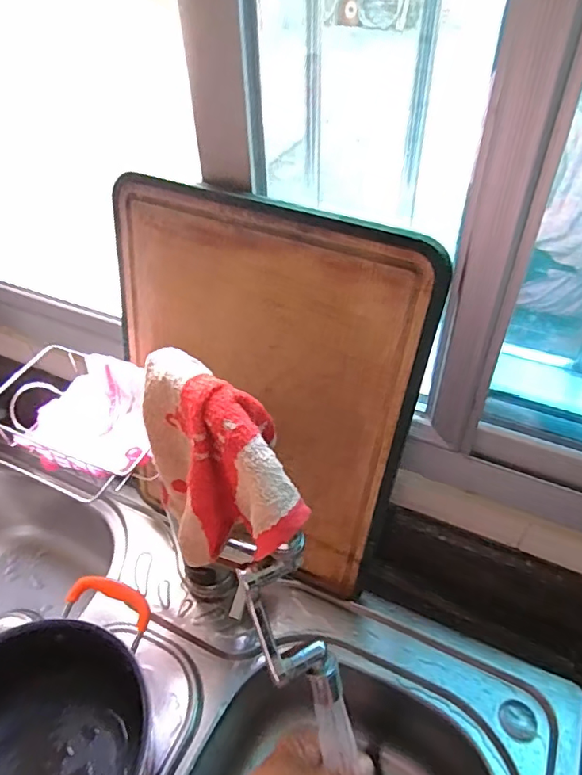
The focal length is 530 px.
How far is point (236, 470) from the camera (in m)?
0.332
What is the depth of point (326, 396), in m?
0.503
